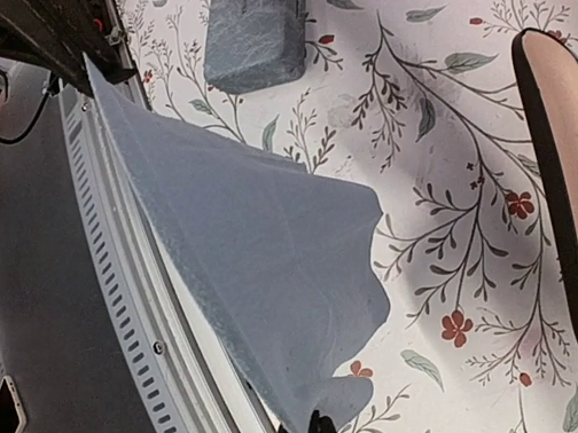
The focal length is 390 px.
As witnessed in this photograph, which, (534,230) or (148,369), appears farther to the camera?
(148,369)

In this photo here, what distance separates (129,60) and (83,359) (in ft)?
1.01

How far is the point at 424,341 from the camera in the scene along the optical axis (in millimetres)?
195

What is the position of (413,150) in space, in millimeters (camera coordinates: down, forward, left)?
(-38, 212, -70)

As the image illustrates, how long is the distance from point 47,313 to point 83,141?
20.0cm

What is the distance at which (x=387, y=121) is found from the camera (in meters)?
0.22

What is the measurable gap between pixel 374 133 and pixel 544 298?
0.438ft

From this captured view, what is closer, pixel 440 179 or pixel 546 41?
pixel 546 41

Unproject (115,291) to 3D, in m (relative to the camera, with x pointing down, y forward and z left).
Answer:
(0.065, 0.320, 0.155)

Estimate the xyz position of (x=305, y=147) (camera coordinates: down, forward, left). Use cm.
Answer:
(-4.4, 24.7, -1.0)

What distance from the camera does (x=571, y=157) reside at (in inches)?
5.43

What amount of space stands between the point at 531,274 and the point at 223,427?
22.6 cm

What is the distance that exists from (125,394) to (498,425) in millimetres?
296

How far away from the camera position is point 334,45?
24.6 cm

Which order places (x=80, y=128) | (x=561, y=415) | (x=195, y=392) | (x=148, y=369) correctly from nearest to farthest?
(x=561, y=415)
(x=195, y=392)
(x=148, y=369)
(x=80, y=128)

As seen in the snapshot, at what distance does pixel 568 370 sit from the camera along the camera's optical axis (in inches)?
6.08

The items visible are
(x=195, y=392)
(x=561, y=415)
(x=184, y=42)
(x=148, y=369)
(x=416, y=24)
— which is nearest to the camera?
(x=561, y=415)

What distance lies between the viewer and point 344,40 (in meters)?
0.24

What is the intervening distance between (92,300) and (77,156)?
0.16 metres

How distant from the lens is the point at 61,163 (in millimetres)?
400

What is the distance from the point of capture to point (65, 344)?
0.36 metres

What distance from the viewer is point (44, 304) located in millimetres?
392

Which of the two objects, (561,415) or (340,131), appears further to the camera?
(340,131)
